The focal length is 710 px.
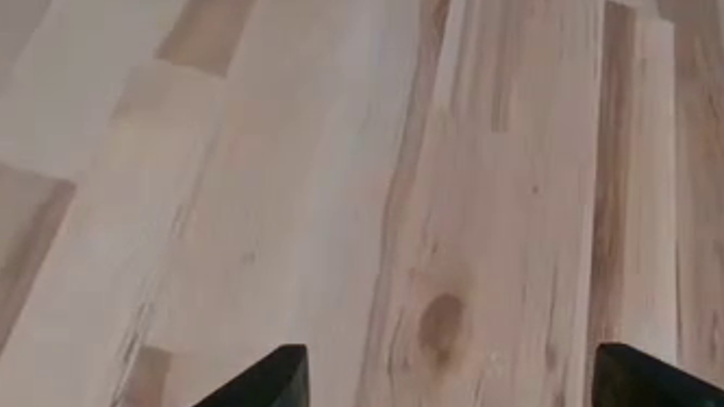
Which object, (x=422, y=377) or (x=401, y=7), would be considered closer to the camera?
(x=422, y=377)

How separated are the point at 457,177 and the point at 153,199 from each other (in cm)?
13.4

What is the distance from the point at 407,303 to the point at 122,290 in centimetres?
11.2

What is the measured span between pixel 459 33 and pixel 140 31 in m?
0.156

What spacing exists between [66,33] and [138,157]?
6.9 centimetres

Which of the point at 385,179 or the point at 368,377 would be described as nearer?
the point at 368,377

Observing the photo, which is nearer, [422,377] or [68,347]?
[68,347]

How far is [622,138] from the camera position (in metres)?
0.358

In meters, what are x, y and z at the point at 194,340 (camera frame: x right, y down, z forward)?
(-0.063, 0.052, 0.266)

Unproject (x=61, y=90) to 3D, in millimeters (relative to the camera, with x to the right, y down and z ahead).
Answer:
(-125, -47, 304)

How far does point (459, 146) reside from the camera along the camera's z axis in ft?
1.096

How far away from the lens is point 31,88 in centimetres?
30.2

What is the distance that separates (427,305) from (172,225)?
0.356 feet

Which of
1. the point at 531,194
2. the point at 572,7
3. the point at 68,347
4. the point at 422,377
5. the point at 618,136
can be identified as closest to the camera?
the point at 68,347

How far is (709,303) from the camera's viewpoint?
1.058 ft

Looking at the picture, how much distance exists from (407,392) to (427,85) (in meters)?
0.151

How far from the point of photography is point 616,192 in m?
0.341

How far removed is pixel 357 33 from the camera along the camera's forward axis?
1.157ft

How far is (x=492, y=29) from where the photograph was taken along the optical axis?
374mm

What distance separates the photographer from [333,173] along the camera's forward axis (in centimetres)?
31.2

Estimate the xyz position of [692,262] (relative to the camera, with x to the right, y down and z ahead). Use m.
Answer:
(0.160, 0.028, 0.332)

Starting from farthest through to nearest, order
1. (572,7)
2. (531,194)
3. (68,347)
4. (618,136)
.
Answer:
(572,7)
(618,136)
(531,194)
(68,347)

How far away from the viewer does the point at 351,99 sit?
1.094ft
